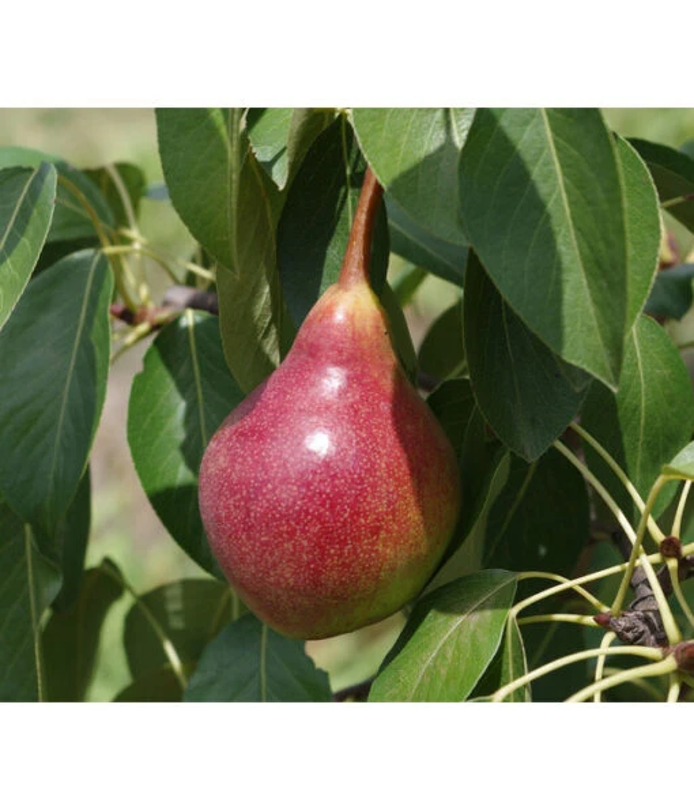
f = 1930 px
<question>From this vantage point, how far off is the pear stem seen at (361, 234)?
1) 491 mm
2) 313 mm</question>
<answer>1) 491 mm</answer>
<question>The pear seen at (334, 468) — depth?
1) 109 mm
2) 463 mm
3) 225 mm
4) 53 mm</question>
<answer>2) 463 mm</answer>
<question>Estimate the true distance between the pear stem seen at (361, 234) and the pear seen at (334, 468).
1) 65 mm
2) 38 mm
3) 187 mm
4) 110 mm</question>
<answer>1) 65 mm</answer>
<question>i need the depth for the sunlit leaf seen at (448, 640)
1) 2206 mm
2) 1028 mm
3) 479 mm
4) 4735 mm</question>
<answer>3) 479 mm</answer>
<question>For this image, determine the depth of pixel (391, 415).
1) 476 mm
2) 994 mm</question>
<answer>1) 476 mm</answer>
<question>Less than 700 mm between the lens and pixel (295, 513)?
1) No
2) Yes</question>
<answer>2) Yes</answer>
